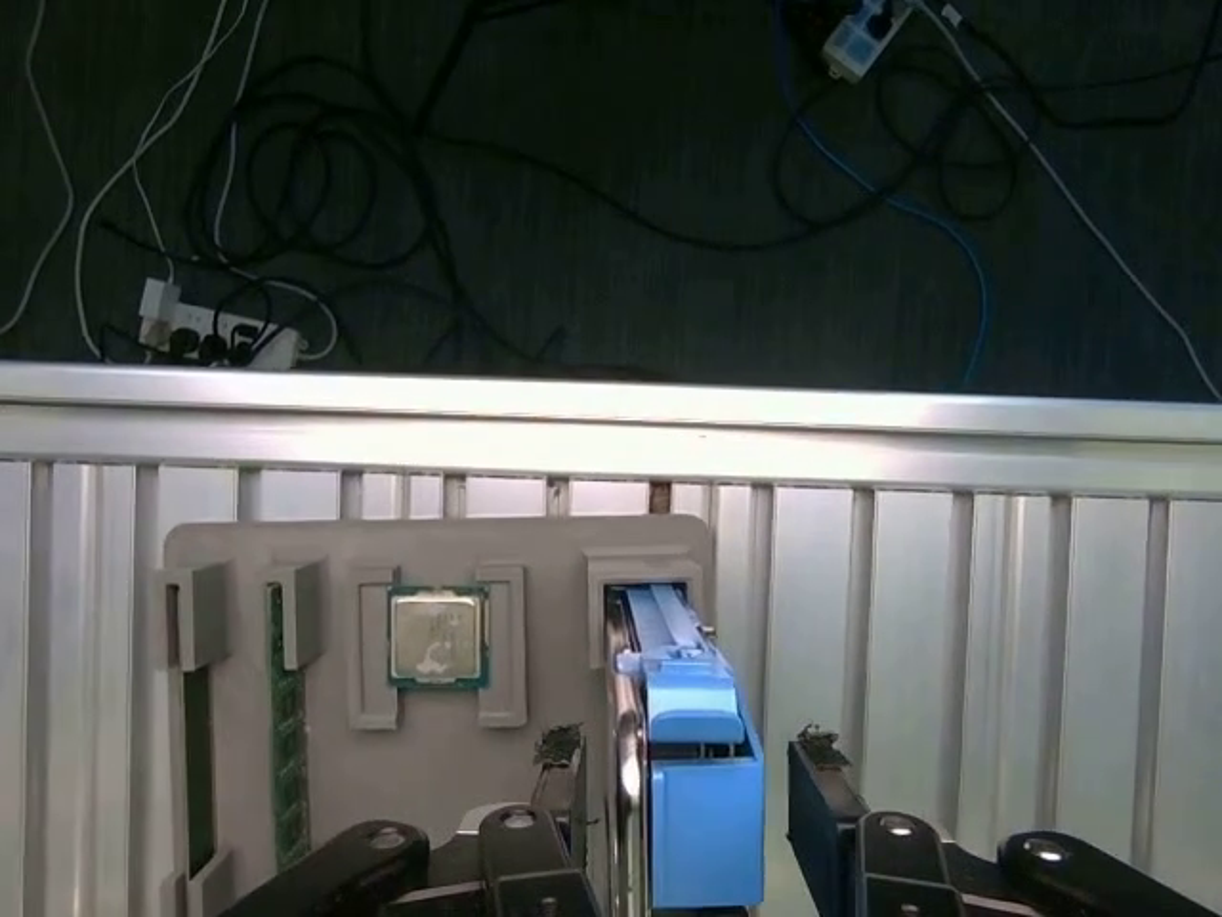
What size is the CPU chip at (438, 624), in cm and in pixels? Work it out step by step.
Actual size ≈ 3.5 cm
Edge pixels: (438, 589), (438, 684)
Apparent size = 684 - 589 = 95 px
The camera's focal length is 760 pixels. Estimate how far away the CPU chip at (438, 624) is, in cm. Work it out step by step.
Depth = focal length · actual size / apparent size = 760 · 3.5 / 95 = 28.0 cm
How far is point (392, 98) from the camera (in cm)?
109.8
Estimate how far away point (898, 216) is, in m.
1.125
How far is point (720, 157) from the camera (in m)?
1.113
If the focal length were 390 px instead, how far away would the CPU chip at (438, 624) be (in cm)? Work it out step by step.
Depth = focal length · actual size / apparent size = 390 · 3.5 / 95 = 14.4 cm
